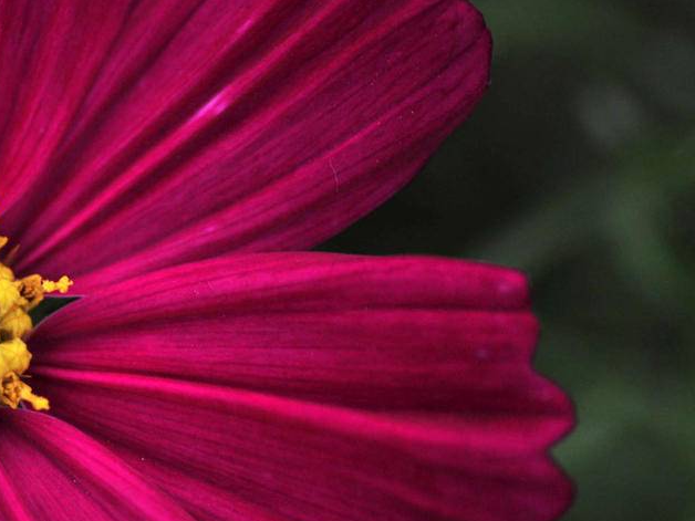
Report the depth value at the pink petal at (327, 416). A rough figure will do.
Roughly 101 mm.
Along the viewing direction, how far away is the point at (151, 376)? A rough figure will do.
Its depth is about 106 mm.
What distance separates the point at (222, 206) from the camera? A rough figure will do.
Somewhere near 107 mm.
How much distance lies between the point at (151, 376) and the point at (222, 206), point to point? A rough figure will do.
My estimate is 10 mm.
